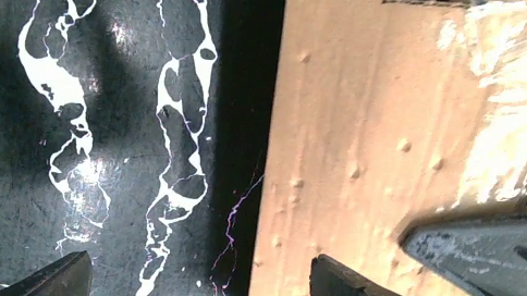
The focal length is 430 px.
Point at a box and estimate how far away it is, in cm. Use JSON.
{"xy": [412, 116], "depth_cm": 14.9}
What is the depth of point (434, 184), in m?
0.16
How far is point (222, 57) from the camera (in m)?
0.18
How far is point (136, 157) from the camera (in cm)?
18.9
